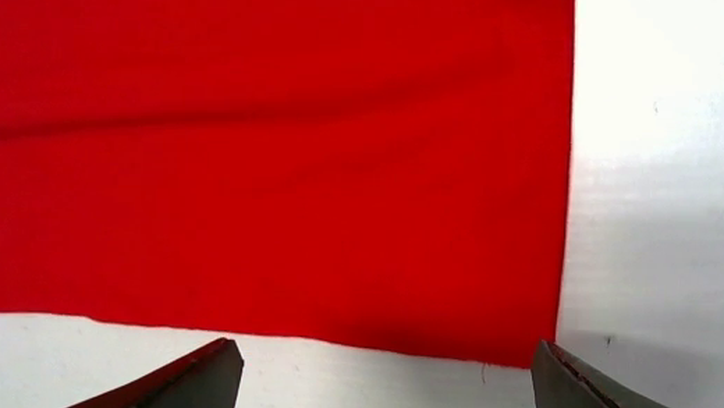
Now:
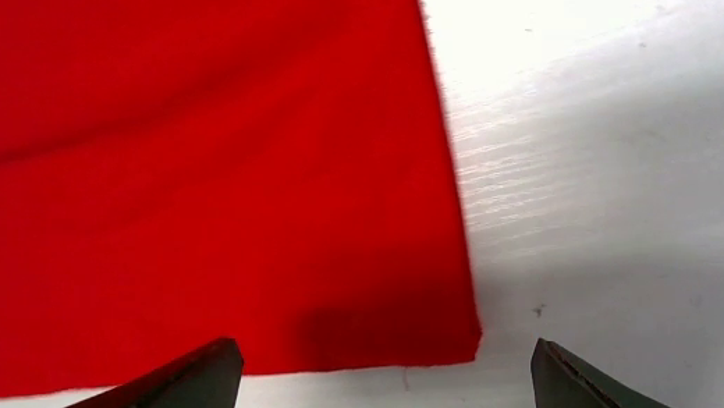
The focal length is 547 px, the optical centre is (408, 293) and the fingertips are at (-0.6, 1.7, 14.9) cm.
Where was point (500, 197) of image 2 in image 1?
[601, 237]
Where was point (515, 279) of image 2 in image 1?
[596, 308]
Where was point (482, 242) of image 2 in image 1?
[575, 272]
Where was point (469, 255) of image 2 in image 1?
[562, 280]
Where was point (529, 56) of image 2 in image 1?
[653, 132]
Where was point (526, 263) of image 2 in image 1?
[609, 297]
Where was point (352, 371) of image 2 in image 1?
[428, 358]
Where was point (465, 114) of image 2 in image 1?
[589, 166]
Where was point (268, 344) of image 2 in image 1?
[349, 323]
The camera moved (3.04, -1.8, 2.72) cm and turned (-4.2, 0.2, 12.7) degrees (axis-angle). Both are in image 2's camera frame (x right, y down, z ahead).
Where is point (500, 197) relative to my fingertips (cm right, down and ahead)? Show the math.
Same point in image 1: (601, 237)
Lens distortion: small
With the camera's turn undone = (601, 237) rotated by (4.2, -0.2, -12.7) degrees = (580, 155)
Parallax in x = 580 - 500 = 80 px
Pixels from centre = 580 - 408 = 172 px
Depth = (focal length * move right - pixels from centre * move ahead) / parallax = (547 * 3.04 - 172 * 2.72) / 80 = (1662.88 - 467.84) / 80 = 1195.04 / 80 = 14.9 cm
Right of the camera = (x - centre x) * depth / focal length = (500 - 408) * 14.9 / 547 = 2.5 cm
Down from the camera = (y - centre y) * depth / focal length = (197 - 293) * 14.9 / 547 = -2.6 cm
Offset = (right, down, depth) - fingertips = (2.5, -2.6, 14.9) - (-0.6, 1.7, 14.9) = (3.1, -4.3, 0.0) cm
Between the fingers? no
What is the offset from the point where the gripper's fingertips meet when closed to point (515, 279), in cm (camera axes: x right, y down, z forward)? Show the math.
Same point in image 1: (596, 308)
Lens distortion: small
With the camera's turn undone = (596, 308) rotated by (4.2, -0.2, -12.7) degrees = (589, 227)
Parallax in x = 589 - 515 = 74 px
Pixels from centre = 589 - 408 = 181 px
Depth = (focal length * move right - pixels from centre * move ahead) / parallax = (547 * 3.04 - 181 * 2.72) / 74 = (1662.88 - 492.32) / 74 = 1170.56 / 74 = 15.8 cm
Right of the camera = (x - centre x) * depth / focal length = (515 - 408) * 15.8 / 547 = 3.1 cm
Down from the camera = (y - centre y) * depth / focal length = (279 - 293) * 15.8 / 547 = -0.4 cm
Offset = (right, down, depth) - fingertips = (3.1, -0.4, 15.8) - (-0.6, 1.7, 14.9) = (3.7, -2.1, 0.9) cm
Between the fingers? no
